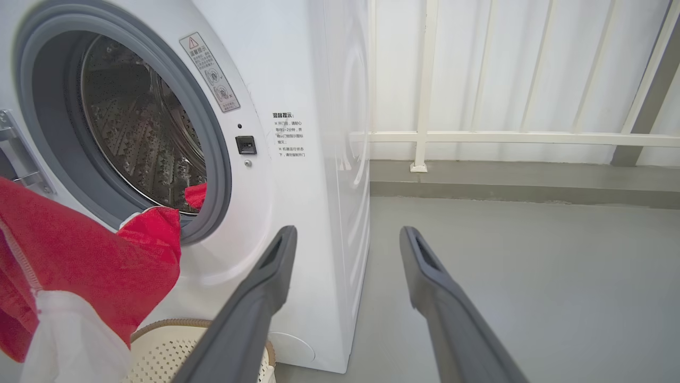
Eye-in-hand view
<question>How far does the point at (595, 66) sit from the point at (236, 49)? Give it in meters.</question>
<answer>1.196 meters</answer>
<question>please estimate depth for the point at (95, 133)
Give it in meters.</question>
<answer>0.437 meters</answer>
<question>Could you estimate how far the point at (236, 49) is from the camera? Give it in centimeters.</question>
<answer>23.0 centimeters</answer>
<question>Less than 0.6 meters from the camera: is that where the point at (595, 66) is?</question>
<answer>no</answer>
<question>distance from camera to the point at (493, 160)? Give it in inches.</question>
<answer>44.2 inches</answer>
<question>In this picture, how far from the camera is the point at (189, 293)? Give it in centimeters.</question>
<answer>43.0 centimeters</answer>
